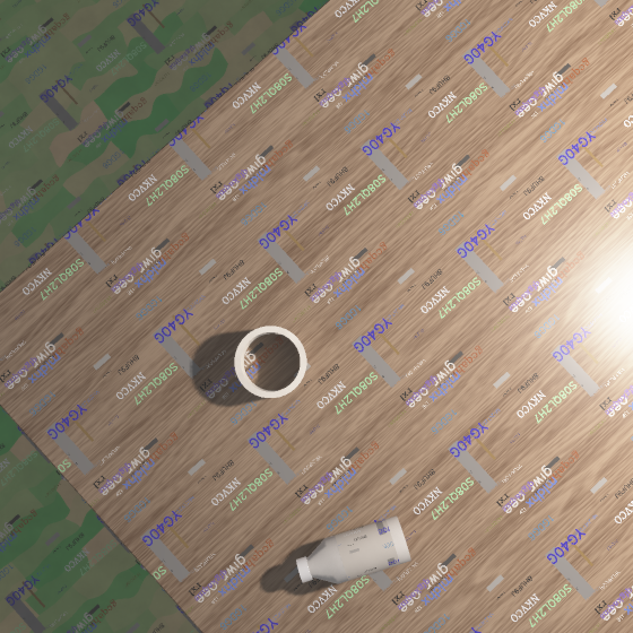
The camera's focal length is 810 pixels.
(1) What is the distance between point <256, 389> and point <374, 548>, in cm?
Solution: 24.8 cm
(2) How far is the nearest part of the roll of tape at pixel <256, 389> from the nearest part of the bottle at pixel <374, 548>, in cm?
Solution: 19.1 cm
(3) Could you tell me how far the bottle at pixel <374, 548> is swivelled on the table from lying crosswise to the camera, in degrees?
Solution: 17°
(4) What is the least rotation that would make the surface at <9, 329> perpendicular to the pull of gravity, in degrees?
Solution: 0°
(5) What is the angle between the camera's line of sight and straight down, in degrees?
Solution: 3°
